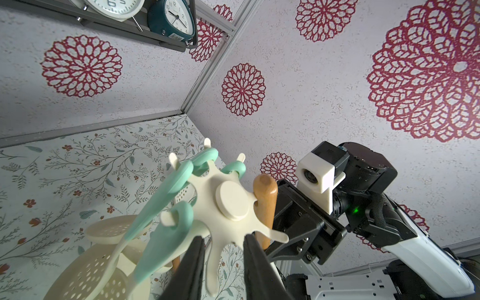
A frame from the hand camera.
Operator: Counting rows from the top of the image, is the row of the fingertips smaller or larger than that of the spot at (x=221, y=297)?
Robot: Smaller.
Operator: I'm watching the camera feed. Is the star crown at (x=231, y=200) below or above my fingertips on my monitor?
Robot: Above.
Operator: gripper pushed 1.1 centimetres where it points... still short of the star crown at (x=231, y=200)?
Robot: Yes.
